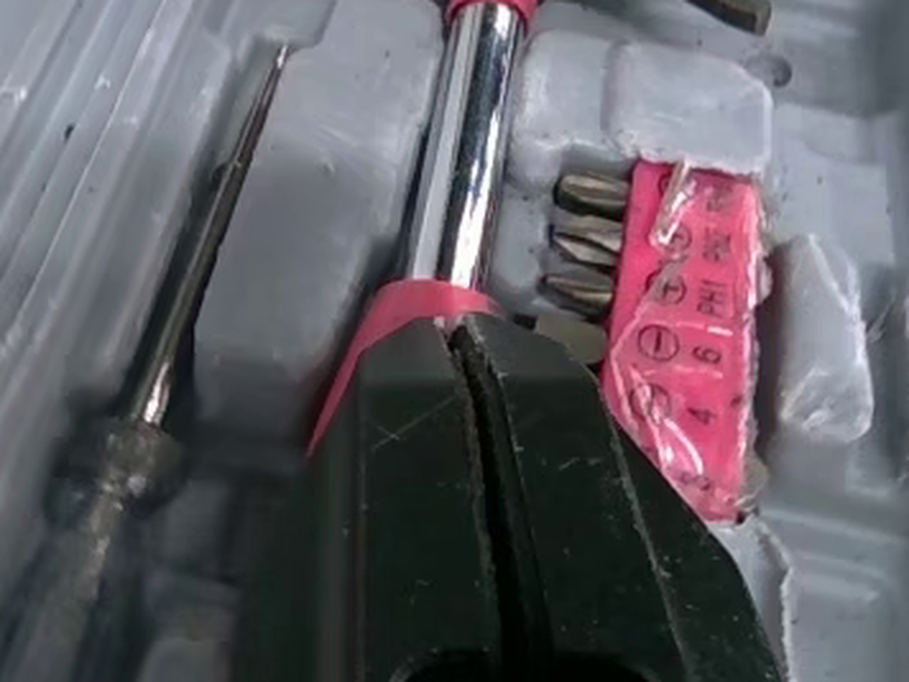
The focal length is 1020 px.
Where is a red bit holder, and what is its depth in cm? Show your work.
Position in the image: (680, 361)
Endpoints: (608, 336), (753, 345)
Size in the image = sqrt((753 - 608)^2 + (345 - 336)^2) = 145 px
True size ≈ 1.7 cm
Distance from the camera = focal length * true size / size in the image = 1020 * 1.7 / 145 = 12.0 cm
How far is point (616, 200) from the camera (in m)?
0.130
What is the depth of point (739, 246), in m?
0.124
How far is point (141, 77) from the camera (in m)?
0.130
